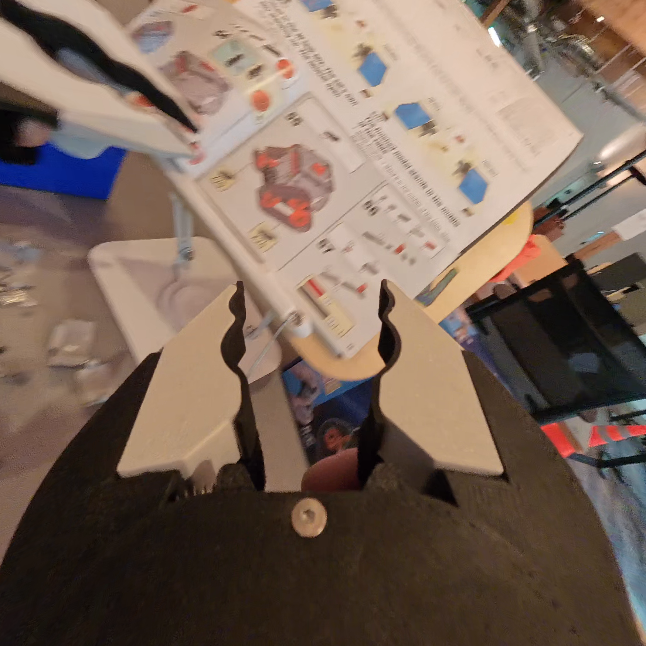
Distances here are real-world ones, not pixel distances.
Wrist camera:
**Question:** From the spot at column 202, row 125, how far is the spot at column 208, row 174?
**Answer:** 3.6 centimeters.

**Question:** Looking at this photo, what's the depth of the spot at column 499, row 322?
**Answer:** 122.7 centimeters.

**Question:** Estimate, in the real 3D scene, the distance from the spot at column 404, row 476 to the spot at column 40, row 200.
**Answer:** 45.2 centimeters.

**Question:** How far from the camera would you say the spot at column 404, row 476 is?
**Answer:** 7.1 centimeters.

